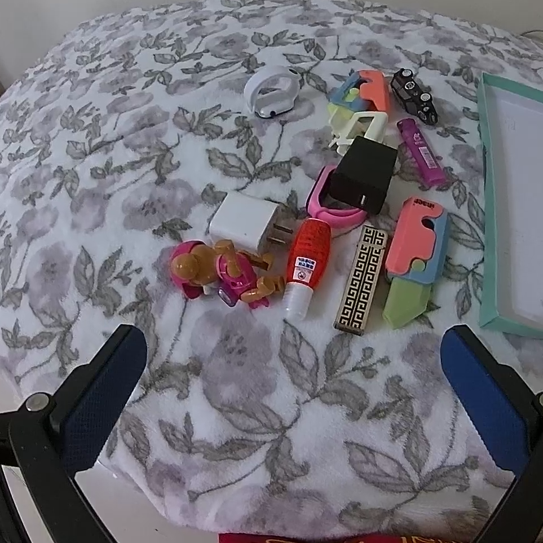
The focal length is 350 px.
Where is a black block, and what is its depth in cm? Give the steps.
Location: (362, 175)
Edges: (339, 164), (389, 184)
Size in pixels = sqrt((389 - 339)^2 + (184 - 164)^2) = 54 px
Physical size ≈ 4.0 cm
Depth = focal length * physical size / size in pixels = 350 * 4.0 / 54 = 25.9 cm
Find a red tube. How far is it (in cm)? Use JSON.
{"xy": [308, 265], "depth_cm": 24.2}
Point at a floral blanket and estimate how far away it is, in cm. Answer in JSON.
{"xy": [114, 157], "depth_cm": 34.6}
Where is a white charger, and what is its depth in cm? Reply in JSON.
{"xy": [243, 222], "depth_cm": 25.8}
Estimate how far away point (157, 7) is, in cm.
58.8
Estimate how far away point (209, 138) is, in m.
0.345
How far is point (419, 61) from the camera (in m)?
0.389
